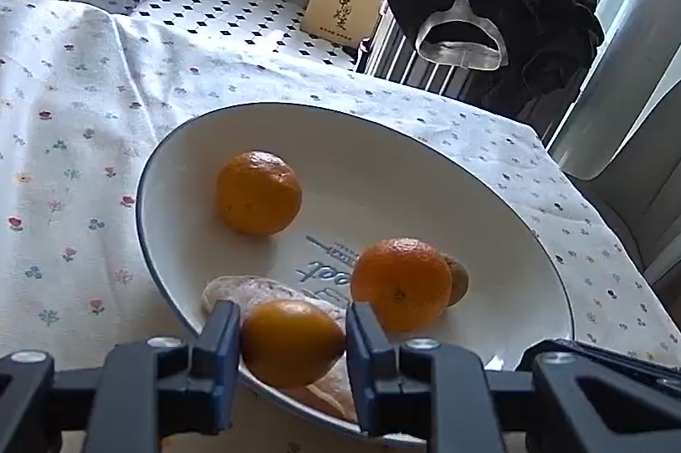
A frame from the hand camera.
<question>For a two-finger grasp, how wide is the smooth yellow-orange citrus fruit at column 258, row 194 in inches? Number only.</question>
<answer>1.5</answer>
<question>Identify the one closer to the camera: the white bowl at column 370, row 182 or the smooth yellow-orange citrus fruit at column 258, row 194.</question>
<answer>smooth yellow-orange citrus fruit</answer>
